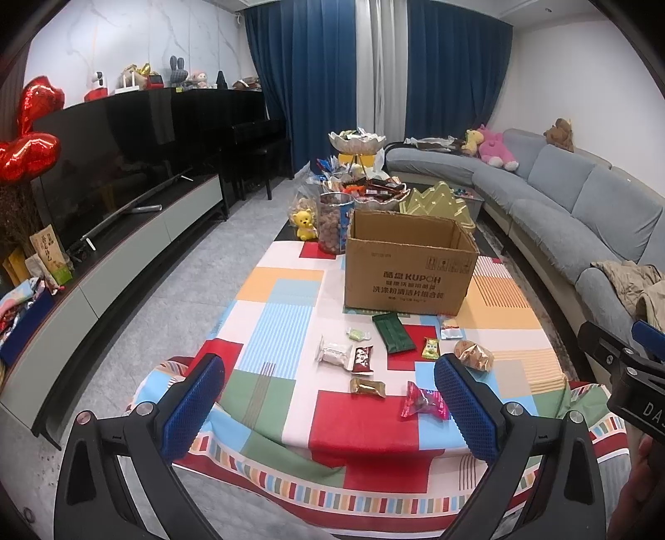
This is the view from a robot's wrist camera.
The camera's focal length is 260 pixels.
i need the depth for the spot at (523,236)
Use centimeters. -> I'd estimate 115.1 centimeters.
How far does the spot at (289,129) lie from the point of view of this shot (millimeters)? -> That's 2510 millimeters.
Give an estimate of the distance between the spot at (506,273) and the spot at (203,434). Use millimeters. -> roughly 778 millimeters
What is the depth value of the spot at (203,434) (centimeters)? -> Maybe 26.4 centimeters.
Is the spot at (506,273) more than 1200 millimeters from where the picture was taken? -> No.
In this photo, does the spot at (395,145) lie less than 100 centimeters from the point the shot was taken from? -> No.
